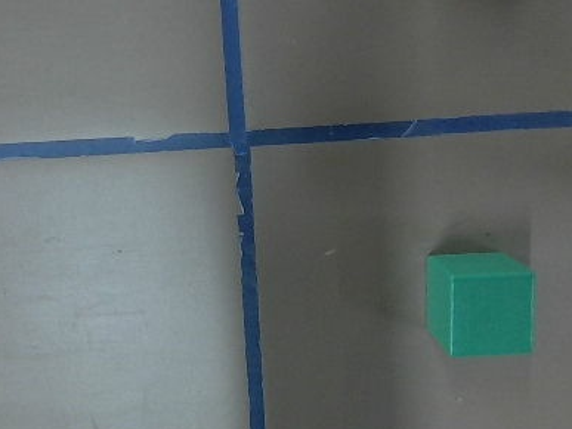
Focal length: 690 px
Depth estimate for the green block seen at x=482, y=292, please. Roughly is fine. About 0.39 m.
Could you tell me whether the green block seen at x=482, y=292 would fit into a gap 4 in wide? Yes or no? yes
